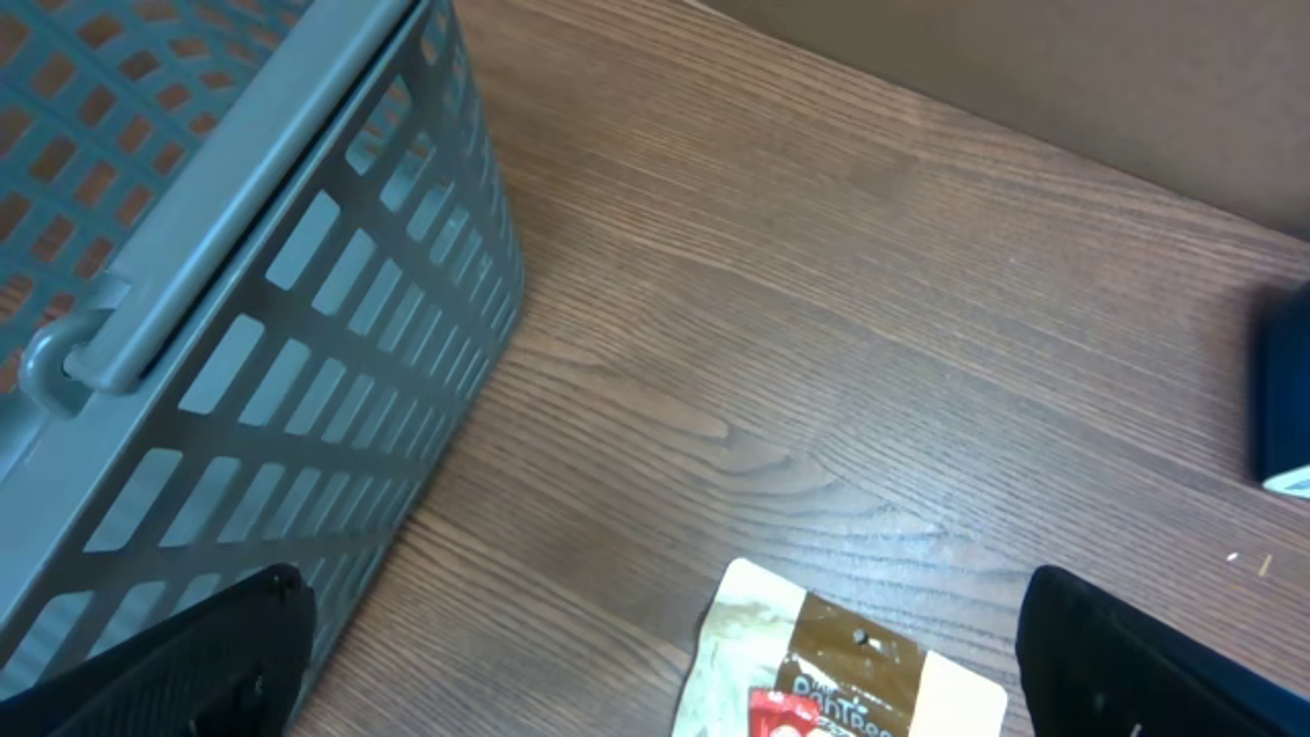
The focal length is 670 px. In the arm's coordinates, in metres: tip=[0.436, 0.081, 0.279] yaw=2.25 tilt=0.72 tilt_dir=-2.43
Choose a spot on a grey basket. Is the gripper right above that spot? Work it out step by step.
Grey basket: pixel (252, 369)
Going straight down, the gripper lands at: (667, 566)
Gap right in the image ≈ -0.101 m
Gap up in the image ≈ 0.050 m
Image right, in the arm's axes = (cos(yaw), sin(yaw)) = (cos(2.25), sin(2.25)) = (-0.628, 0.778)
Image up, in the arm's axes = (-sin(yaw), cos(yaw)) = (-0.778, -0.628)
Move = gap right × image right + gap up × image up = -0.101 × (-0.628, 0.778) + 0.050 × (-0.778, -0.628) = (0.025, -0.110) m
Target = tip + move = (0.436, 0.081) + (0.025, -0.110) = (0.461, -0.029) m
Distance to move = √(0.025² + (-0.110)²) = 0.113 m
Lined up (within 0.02 m)? 0.113 ≥ 0.02, so no
